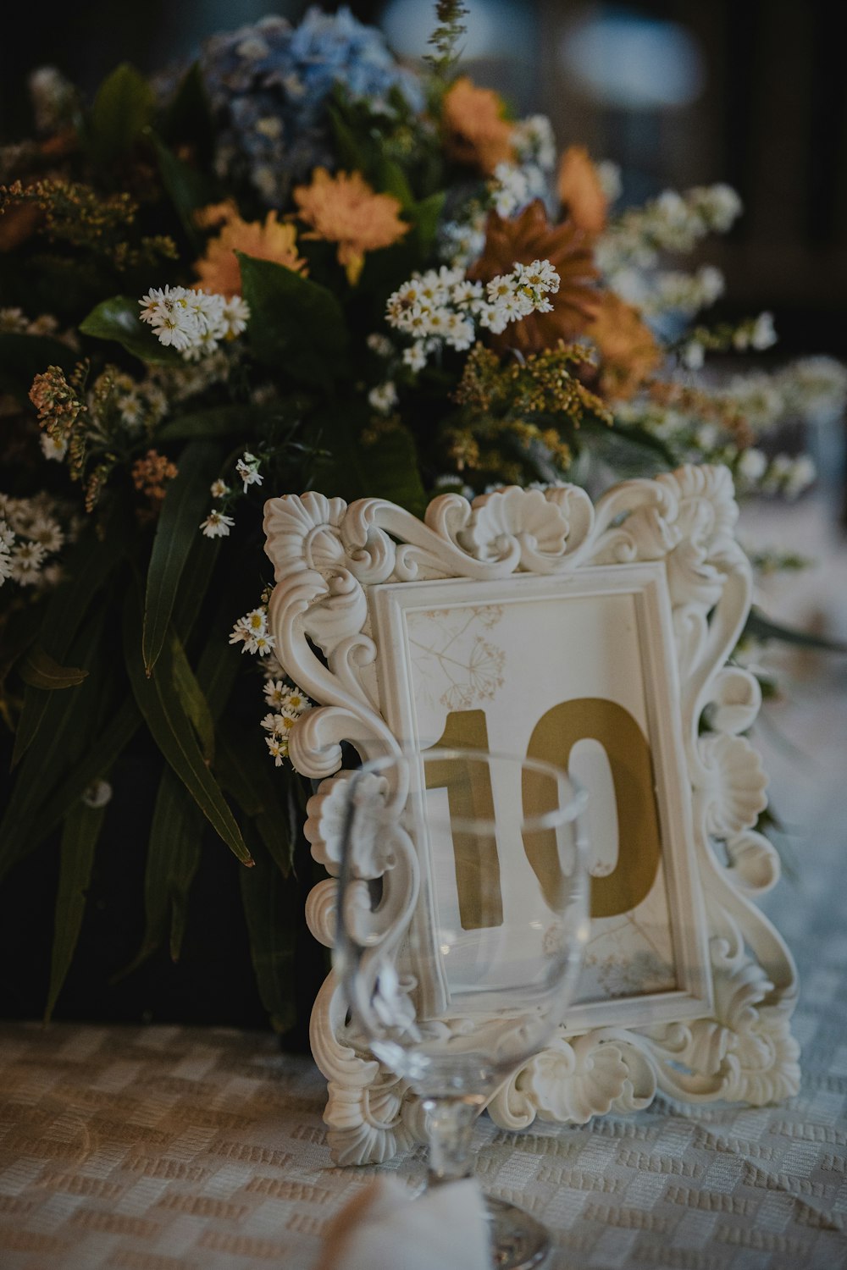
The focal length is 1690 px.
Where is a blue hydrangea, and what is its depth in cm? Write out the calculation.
Pixel: (292, 94)
Opposite edges: (216, 152), (379, 30)
Apparent size = sqrt((379 - 216)**2 + (152 - 30)**2) = 204 px
Physical size ~ 9.3 cm
Distance from the camera = focal length * physical size / apparent size = 1690 * 9.3 / 204 = 77.0 cm
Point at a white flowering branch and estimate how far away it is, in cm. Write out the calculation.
Pixel: (465, 306)
Opposite edges: (391, 325), (559, 279)
Apparent size = sqrt((559 - 391)**2 + (325 - 279)**2) = 174 px
Physical size ~ 6.6 cm
Distance from the camera = focal length * physical size / apparent size = 1690 * 6.6 / 174 = 64.1 cm
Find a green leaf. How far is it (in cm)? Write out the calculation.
Pixel: (177, 731)
Opposite edges: (129, 593), (243, 863)
Apparent size = sqrt((243 - 129)**2 + (863 - 593)**2) = 293 px
Physical size ~ 10.7 cm
Distance from the camera = focal length * physical size / apparent size = 1690 * 10.7 / 293 = 61.7 cm
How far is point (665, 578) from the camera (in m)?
0.628
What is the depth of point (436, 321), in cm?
64.5
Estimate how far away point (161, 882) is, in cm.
63.8
